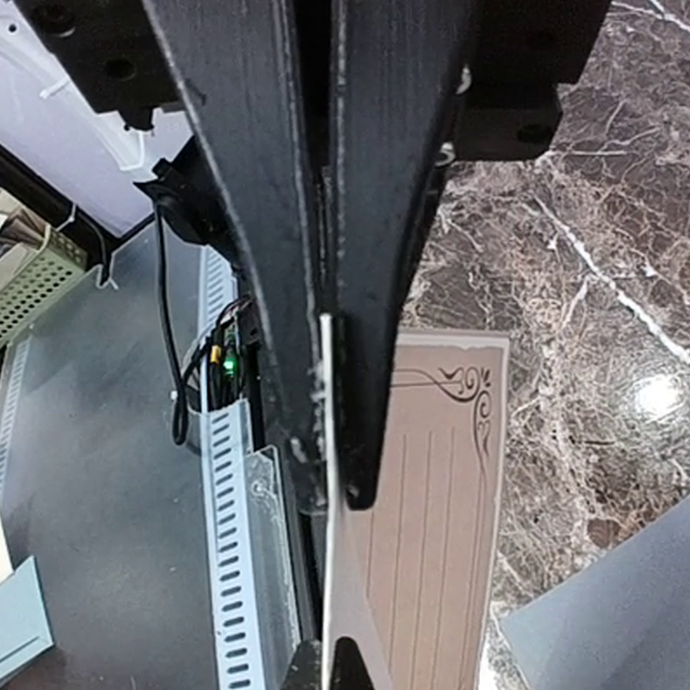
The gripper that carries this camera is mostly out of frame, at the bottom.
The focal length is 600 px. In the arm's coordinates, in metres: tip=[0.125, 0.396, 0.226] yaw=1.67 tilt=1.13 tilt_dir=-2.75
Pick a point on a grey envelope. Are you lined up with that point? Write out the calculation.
Grey envelope: at (616, 649)
Where the gripper would land, going straight down: (557, 679)
Offset right in the image ≈ 0.031 m
Offset up in the image ≈ 0.010 m
Image right, in the arm's axes = (cos(yaw), sin(yaw)) = (cos(1.67), sin(1.67)) = (-0.099, 0.995)
Image up, in the arm's axes = (-sin(yaw), cos(yaw)) = (-0.995, -0.099)
Move = offset right × image right + offset up × image up = 0.031 × (-0.099, 0.995) + 0.010 × (-0.995, -0.099) = (-0.013, 0.030) m
Target = tip + move = (0.125, 0.396) + (-0.013, 0.030) = (0.112, 0.426) m
Length of the move = √((-0.013)² + 0.030²) = 0.033 m
Lined up (within 0.02 m)? 0.033 ≥ 0.02, so no
